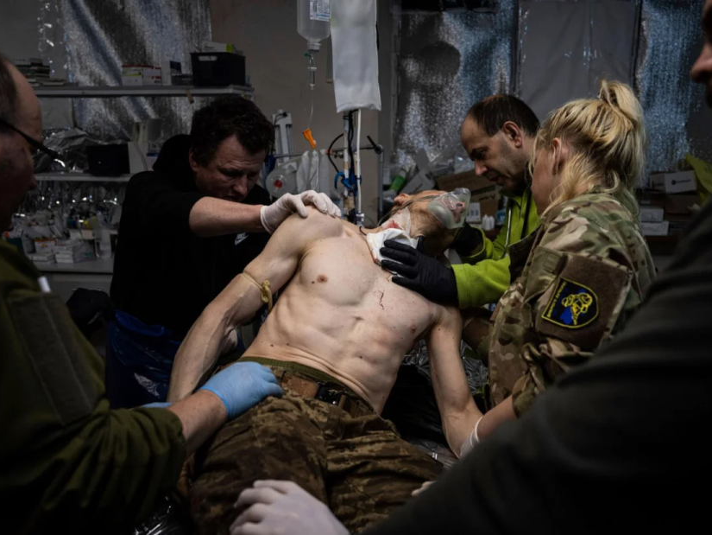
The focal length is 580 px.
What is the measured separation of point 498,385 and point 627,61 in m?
4.11

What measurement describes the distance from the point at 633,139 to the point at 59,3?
15.8 ft

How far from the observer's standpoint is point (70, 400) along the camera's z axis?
0.94 metres

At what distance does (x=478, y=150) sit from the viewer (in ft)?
8.92

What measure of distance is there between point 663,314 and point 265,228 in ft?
5.86

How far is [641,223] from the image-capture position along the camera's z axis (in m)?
4.54

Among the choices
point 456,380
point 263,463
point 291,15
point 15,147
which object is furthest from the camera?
point 291,15

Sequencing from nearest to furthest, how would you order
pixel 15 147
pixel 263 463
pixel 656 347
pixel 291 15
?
pixel 656 347 < pixel 15 147 < pixel 263 463 < pixel 291 15

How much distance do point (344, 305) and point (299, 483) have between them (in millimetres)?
747

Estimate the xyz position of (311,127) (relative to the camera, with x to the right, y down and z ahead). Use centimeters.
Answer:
(-33, -107, 443)

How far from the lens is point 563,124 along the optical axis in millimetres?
1701

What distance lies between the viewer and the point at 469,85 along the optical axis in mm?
4925

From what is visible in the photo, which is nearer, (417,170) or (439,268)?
(439,268)

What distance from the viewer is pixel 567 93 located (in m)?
4.78

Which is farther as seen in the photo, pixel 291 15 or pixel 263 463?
pixel 291 15

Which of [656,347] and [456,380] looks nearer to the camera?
[656,347]

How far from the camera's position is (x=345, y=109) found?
225 centimetres

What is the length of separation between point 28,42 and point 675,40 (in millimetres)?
5367

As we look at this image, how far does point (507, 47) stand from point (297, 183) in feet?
7.99

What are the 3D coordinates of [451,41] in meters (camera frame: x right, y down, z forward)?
(0.81, -1.90, 4.87)

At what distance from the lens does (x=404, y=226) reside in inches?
93.3

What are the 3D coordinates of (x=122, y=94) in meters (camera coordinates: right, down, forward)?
(-1.71, -1.27, 4.30)

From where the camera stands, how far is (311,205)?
2217 millimetres
